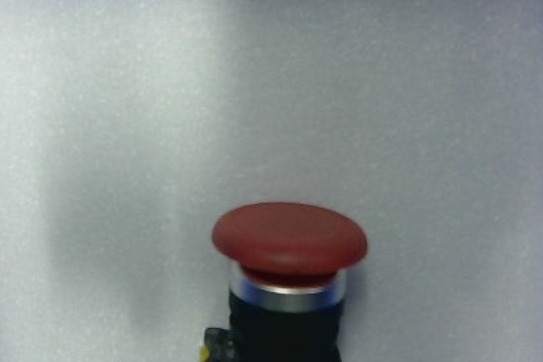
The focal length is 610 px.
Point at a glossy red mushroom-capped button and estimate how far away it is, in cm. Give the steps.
Location: (279, 240)
Edge pixels: (214, 243), (366, 243)
Apparent size = 366 − 214 = 152 px
Real size ≈ 3.7 cm
Distance from the camera = focal length × real size / apparent size = 610 × 3.7 / 152 = 14.8 cm
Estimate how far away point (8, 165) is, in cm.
16.8
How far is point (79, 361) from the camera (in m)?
0.179
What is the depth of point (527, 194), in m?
0.169
